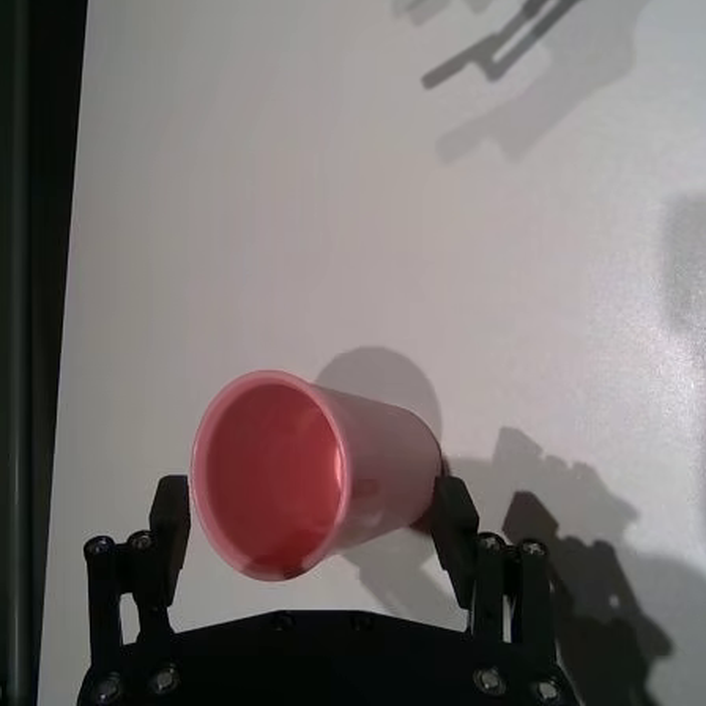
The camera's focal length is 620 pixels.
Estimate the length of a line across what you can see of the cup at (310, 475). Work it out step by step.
Physical size ≈ 5.9 cm
Opposite edges: (279, 579), (337, 390)
Size in pixels = √((337 − 279)² + (579 − 390)²) = 198 px
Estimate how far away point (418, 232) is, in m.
0.27
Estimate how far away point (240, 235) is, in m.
0.34
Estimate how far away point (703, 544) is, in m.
0.19
